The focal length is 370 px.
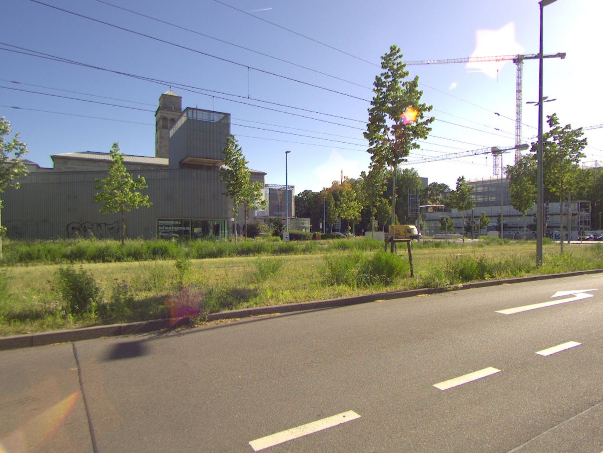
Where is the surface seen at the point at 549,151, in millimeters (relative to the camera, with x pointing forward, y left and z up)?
(15207, -9615, 2817)

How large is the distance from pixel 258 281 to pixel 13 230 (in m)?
31.4

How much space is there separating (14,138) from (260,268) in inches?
490

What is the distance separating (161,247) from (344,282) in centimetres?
1002

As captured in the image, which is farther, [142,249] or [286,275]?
[142,249]

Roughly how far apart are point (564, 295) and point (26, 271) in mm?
13293

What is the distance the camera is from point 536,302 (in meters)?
7.54

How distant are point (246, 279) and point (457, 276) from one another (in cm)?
532

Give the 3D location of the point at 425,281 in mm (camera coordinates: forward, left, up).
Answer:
(8812, -2828, -1225)

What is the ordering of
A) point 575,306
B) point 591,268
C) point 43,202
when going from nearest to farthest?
point 575,306 < point 591,268 < point 43,202

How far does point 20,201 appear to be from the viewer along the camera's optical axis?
3015 centimetres

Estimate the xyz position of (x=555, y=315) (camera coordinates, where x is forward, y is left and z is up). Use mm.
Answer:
(6578, -4260, -1435)

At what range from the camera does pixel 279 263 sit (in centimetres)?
1183

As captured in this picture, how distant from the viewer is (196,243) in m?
17.6

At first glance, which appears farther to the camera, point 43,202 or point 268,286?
point 43,202

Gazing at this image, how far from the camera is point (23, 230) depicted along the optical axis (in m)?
30.2

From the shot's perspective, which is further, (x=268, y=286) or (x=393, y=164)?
(x=393, y=164)

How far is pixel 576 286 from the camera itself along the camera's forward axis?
9.54m

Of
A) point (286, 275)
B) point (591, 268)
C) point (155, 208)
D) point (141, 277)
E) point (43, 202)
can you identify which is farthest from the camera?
point (155, 208)

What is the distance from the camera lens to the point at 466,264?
1034 cm

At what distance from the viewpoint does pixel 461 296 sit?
7956 mm

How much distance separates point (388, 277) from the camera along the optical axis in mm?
9336

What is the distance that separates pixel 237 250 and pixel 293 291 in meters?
10.4
